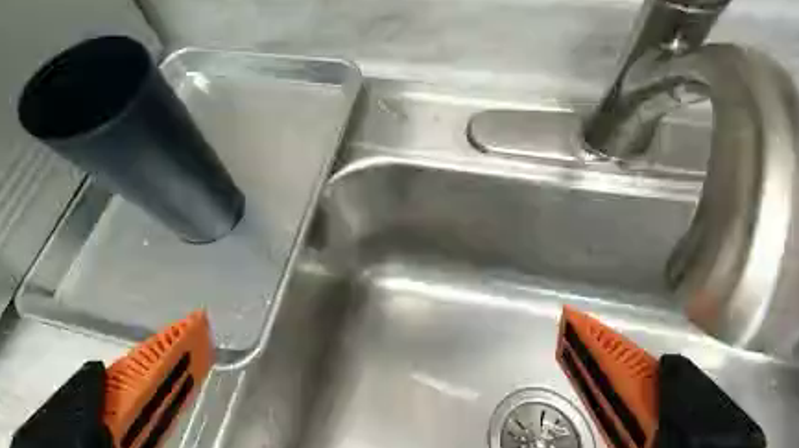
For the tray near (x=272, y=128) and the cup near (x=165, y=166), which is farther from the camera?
the tray
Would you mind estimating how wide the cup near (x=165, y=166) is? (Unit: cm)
7.8 cm
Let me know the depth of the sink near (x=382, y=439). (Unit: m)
0.505 m
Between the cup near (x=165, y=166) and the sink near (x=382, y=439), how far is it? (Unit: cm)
38.2 cm
